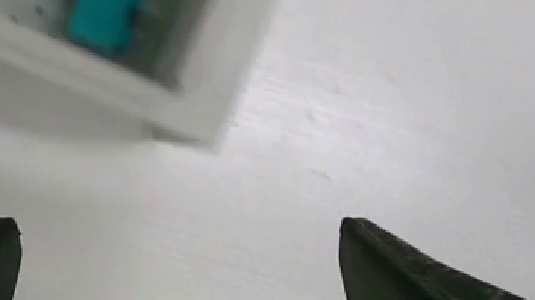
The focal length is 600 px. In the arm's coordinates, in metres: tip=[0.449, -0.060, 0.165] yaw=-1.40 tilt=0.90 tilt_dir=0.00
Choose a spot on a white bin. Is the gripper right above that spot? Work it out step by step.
White bin: at (58, 75)
Where the gripper would land: (124, 197)
Gap right in the image ≈ -0.030 m
Gap up in the image ≈ 0.041 m
Image right, in the arm's axes = (cos(yaw), sin(yaw)) = (cos(-1.40), sin(-1.40)) = (0.170, -0.985)
Image up, in the arm's axes = (-sin(yaw), cos(yaw)) = (0.985, 0.170)
Move = gap right · image right + gap up · image up = -0.030 · (0.170, -0.985) + 0.041 · (0.985, 0.170) = (0.035, 0.037) m
New position = tip + move = (0.449, -0.060) + (0.035, 0.037) = (0.484, -0.023) m
Distance to move = √(0.035² + 0.037²) = 0.051 m
Lined up (within 0.02 m)? 0.051 ≥ 0.02, so no
